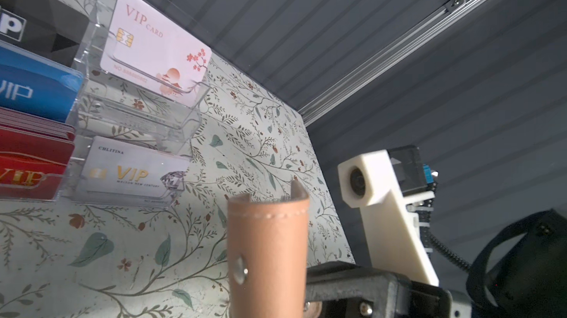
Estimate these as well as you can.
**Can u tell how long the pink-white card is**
Around 0.084 meters, longest side.

